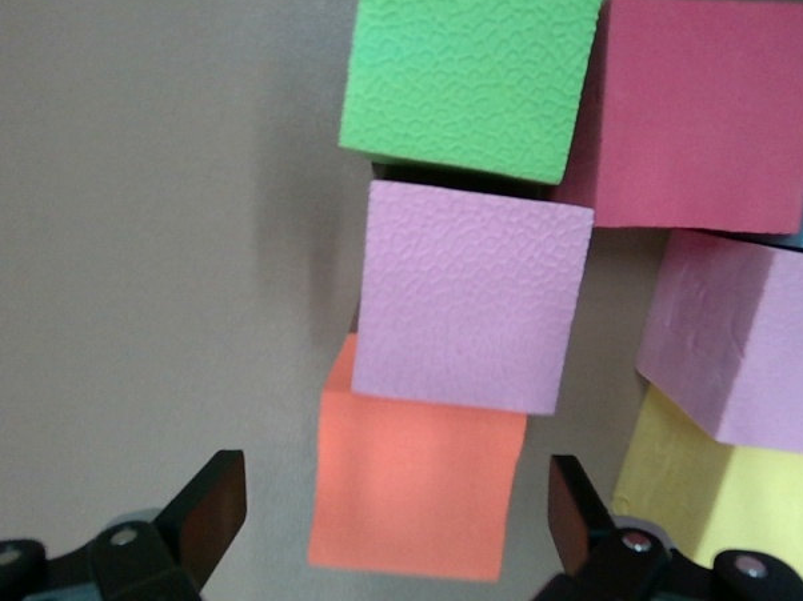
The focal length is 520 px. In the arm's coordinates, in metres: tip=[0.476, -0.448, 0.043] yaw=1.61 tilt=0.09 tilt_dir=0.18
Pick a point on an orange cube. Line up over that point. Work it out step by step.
Orange cube: at (415, 496)
Spot straight below the gripper: (398, 482)
Gap right in the picture ≈ 0.005 m
Gap up in the picture ≈ 0.001 m
Picture right, in the arm's axes = (cos(yaw), sin(yaw)) = (cos(1.61), sin(1.61)) = (-0.039, 0.999)
Picture up, in the arm's axes = (-sin(yaw), cos(yaw)) = (-0.999, -0.039)
Move = gap right · picture right + gap up · picture up = 0.005 · (-0.039, 0.999) + 0.001 · (-0.999, -0.039) = (-0.001, 0.005) m
Target = tip + move = (0.476, -0.448) + (-0.001, 0.005) = (0.475, -0.443) m
Length of the move = √((-0.001)² + 0.005²) = 0.005 m
Lined up already (within 0.02 m)? 0.005 < 0.02, so yes
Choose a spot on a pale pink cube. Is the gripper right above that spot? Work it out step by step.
Pale pink cube: at (467, 295)
Spot straight below the gripper: (398, 482)
Gap right in the picture ≈ 0.020 m
Gap up in the picture ≈ 0.062 m
Picture right, in the arm's axes = (cos(yaw), sin(yaw)) = (cos(1.61), sin(1.61)) = (-0.039, 0.999)
Picture up, in the arm's axes = (-sin(yaw), cos(yaw)) = (-0.999, -0.039)
Move = gap right · picture right + gap up · picture up = 0.020 · (-0.039, 0.999) + 0.062 · (-0.999, -0.039) = (-0.063, 0.018) m
Target = tip + move = (0.476, -0.448) + (-0.063, 0.018) = (0.413, -0.430) m
Length of the move = √((-0.063)² + 0.018²) = 0.066 m
Lined up (within 0.02 m)? 0.066 ≥ 0.02, so no
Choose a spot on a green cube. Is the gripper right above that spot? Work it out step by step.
Green cube: at (467, 60)
Spot straight below the gripper: (398, 482)
Gap right in the picture ≈ 0.021 m
Gap up in the picture ≈ 0.123 m
Picture right, in the arm's axes = (cos(yaw), sin(yaw)) = (cos(1.61), sin(1.61)) = (-0.039, 0.999)
Picture up, in the arm's axes = (-sin(yaw), cos(yaw)) = (-0.999, -0.039)
Move = gap right · picture right + gap up · picture up = 0.021 · (-0.039, 0.999) + 0.123 · (-0.999, -0.039) = (-0.124, 0.016) m
Target = tip + move = (0.476, -0.448) + (-0.124, 0.016) = (0.352, -0.432) m
Length of the move = √((-0.124)² + 0.016²) = 0.125 m
Lined up (within 0.02 m)? 0.125 ≥ 0.02, so no
